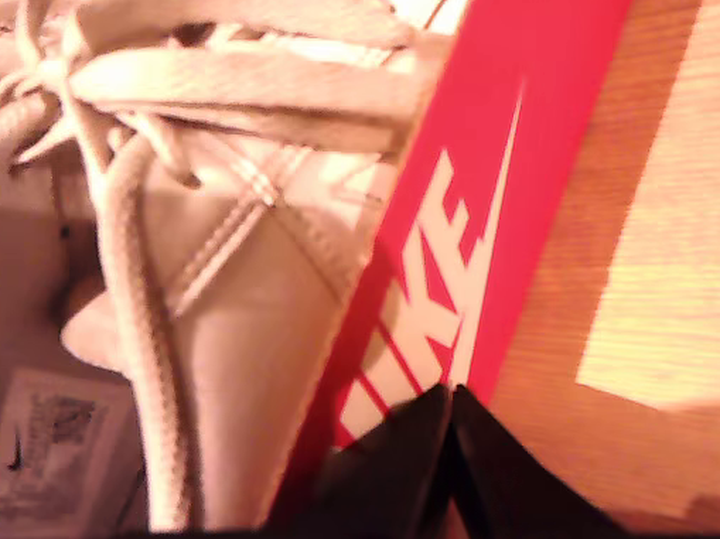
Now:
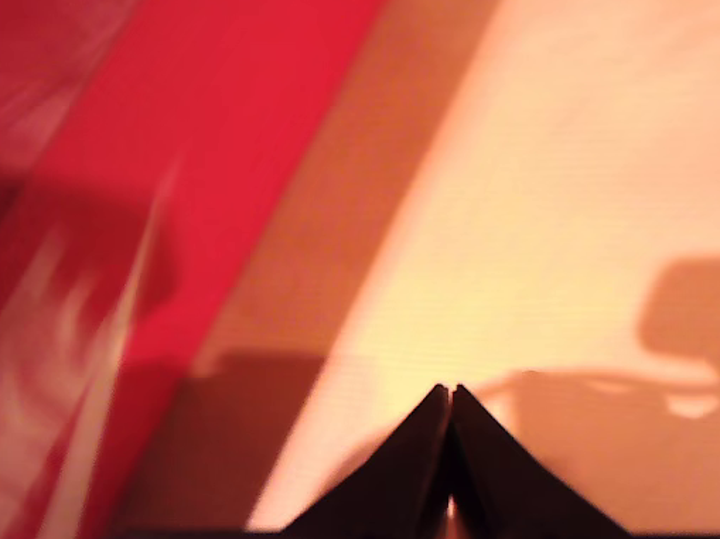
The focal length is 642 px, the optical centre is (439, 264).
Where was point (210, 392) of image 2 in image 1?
hidden
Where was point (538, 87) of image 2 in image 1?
out of view
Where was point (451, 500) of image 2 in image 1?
on the gripper
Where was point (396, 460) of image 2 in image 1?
on the gripper
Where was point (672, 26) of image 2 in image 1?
out of view
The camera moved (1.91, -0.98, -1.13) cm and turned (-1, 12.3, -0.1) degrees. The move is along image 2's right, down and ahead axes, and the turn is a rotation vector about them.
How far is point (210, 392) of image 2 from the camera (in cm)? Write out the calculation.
Match in image 1: hidden, so can't triangulate
Estimated depth ≈ 19.2 cm
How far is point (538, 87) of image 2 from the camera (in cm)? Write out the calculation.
Match in image 1: out of view, so can't triangulate
Estimated depth ≈ 20.3 cm
